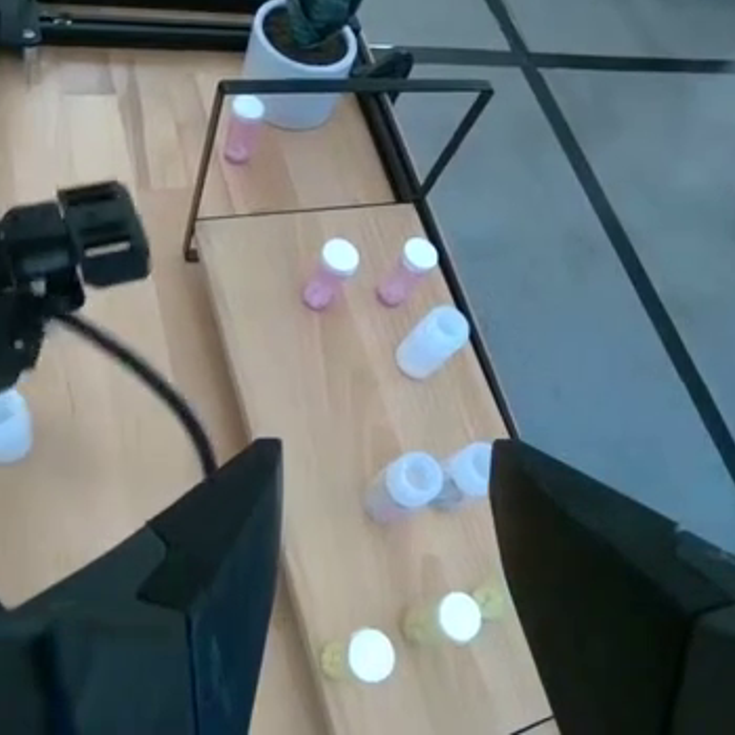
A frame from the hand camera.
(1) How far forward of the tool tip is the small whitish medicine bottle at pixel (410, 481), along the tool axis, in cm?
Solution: 26.5 cm
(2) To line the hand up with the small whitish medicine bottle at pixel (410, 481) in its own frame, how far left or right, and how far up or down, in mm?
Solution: right 49 mm; down 166 mm
